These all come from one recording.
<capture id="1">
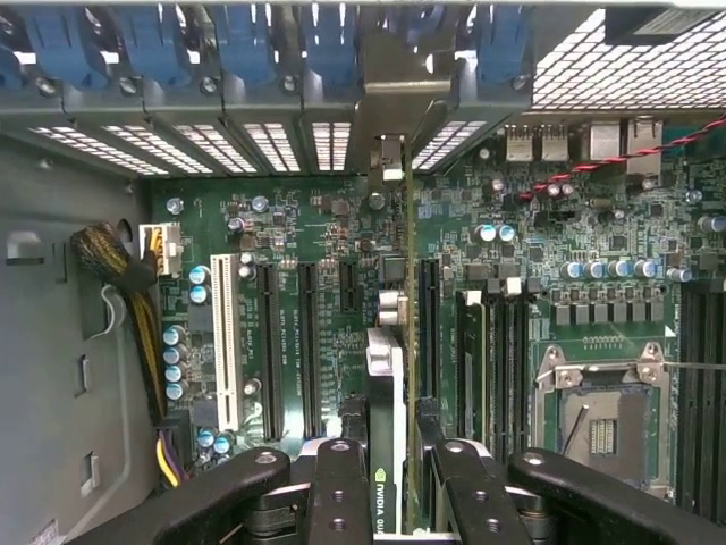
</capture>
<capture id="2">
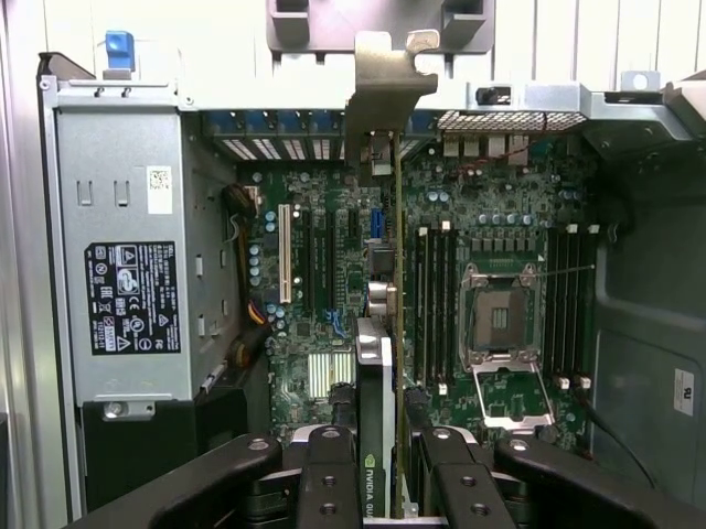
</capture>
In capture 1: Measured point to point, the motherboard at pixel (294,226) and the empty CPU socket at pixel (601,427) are 8 inches apart.
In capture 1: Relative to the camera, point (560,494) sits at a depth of 4 inches.
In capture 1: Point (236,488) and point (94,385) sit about 5 inches from each other.
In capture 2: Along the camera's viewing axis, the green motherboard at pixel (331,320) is 16 inches out.
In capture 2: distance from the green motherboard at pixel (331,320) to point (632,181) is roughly 11 inches
